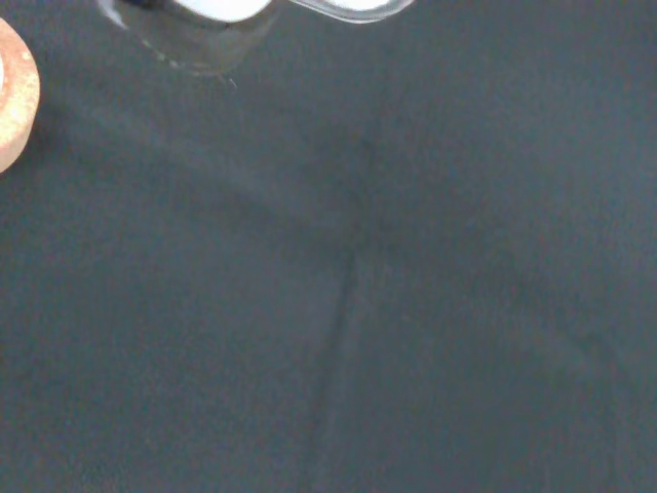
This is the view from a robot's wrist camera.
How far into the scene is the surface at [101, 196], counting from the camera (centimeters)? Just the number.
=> 30.0
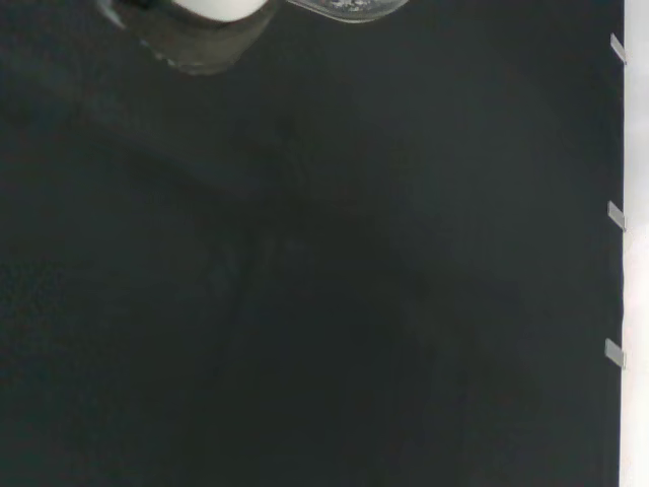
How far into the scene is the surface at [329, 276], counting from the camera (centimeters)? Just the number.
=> 41.0
